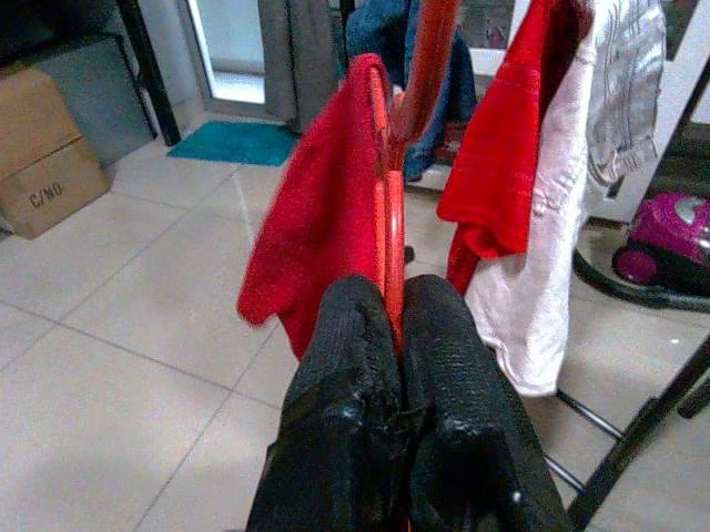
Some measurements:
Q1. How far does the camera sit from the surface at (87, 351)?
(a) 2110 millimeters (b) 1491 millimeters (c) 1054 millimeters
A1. c

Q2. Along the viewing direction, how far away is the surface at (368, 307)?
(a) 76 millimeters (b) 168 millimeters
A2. a

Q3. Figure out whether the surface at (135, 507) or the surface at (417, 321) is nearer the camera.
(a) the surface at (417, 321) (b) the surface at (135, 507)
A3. a

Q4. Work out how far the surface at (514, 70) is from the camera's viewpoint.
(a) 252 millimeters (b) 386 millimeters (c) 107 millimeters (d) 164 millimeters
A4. b

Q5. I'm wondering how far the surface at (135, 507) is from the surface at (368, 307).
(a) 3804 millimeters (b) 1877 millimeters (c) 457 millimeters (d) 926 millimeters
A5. d

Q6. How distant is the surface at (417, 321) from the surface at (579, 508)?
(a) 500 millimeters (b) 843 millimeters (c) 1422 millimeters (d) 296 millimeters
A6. b

